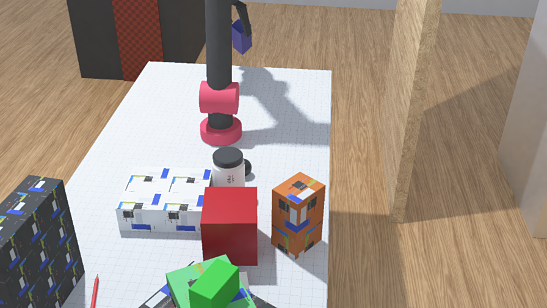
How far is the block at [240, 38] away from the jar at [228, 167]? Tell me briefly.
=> Close to 59.2 cm.
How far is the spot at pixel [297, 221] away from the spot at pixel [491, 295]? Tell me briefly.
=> Close to 107.1 cm.
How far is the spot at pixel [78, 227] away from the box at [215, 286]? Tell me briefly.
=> Close to 40.1 cm.
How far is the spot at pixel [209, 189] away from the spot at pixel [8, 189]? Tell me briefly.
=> Close to 147.5 cm.
